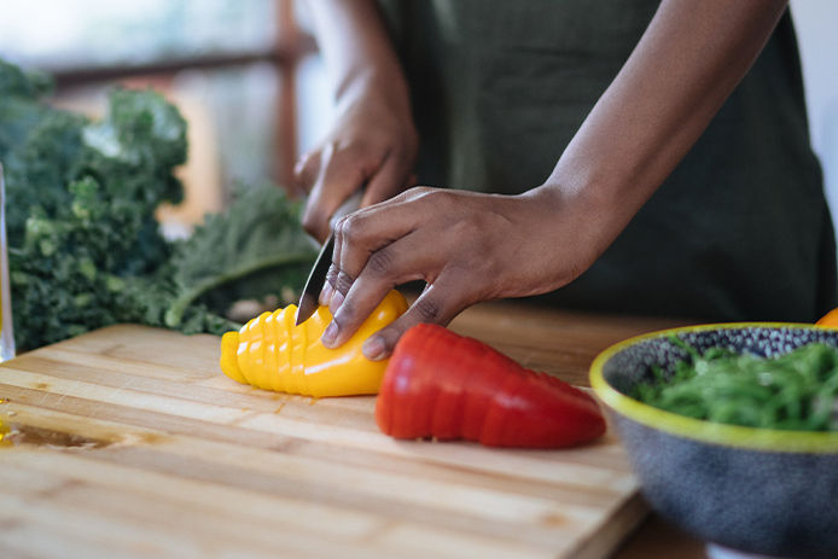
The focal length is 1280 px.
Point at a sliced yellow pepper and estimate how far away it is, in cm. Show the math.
Location: (306, 353)
Edges: (221, 360), (405, 309)
Apparent size = √((405 − 221)² + (360 − 309)²) = 191 px
Physical size ≈ 10.8 cm
Distance from the camera = focal length × physical size / apparent size = 1280 × 10.8 / 191 = 72.4 cm
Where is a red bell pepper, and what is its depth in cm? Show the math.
Location: (477, 396)
Edges: (385, 374), (605, 428)
Apparent size = √((605 − 385)² + (428 − 374)²) = 227 px
Physical size ≈ 11.6 cm
Distance from the camera = focal length × physical size / apparent size = 1280 × 11.6 / 227 = 65.4 cm
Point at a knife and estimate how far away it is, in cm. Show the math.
Location: (324, 262)
Edges: (297, 325), (356, 191)
Apparent size = √((356 − 297)² + (325 − 191)²) = 146 px
Physical size ≈ 8.6 cm
Distance from the camera = focal length × physical size / apparent size = 1280 × 8.6 / 146 = 75.4 cm
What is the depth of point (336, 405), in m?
0.72
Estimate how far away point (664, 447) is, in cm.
55.2
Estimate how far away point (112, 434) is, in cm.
68.0
